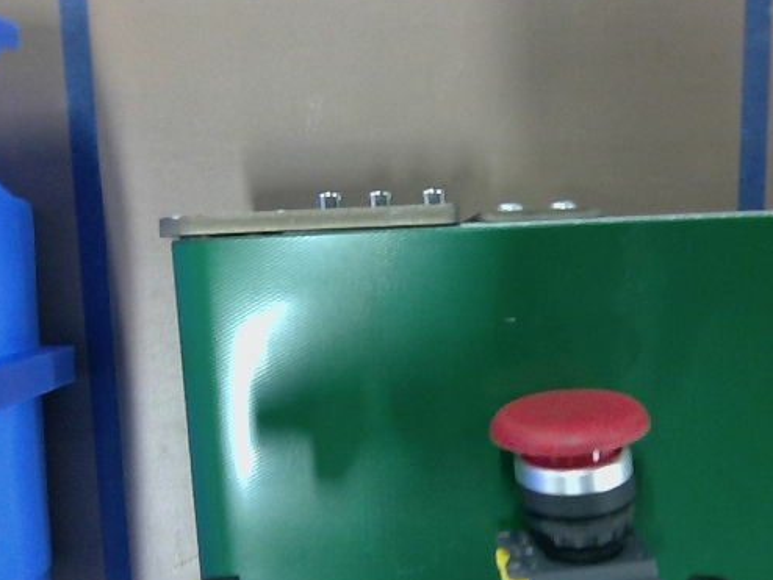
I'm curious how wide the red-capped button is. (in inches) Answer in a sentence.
The width across the red-capped button works out to 0.8 inches.
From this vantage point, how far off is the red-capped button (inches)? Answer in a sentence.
The camera is separated from the red-capped button by 7.6 inches.
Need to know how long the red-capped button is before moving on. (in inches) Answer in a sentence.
Measured end to end, the red-capped button is approximately 1.7 inches.
